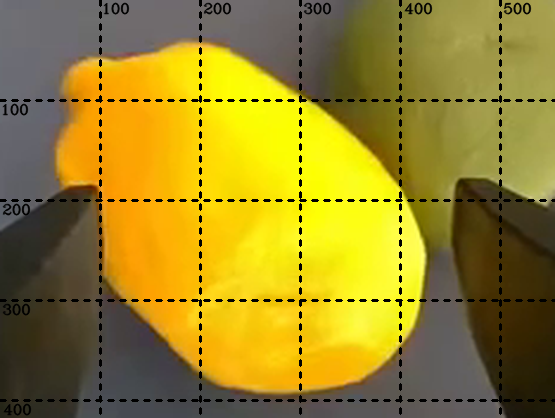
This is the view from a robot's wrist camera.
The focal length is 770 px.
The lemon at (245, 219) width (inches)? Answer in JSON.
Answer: {"result_in": 2}
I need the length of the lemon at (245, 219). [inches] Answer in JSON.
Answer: {"result_in": 3}
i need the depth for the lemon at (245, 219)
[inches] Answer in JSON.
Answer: {"result_in": 5}
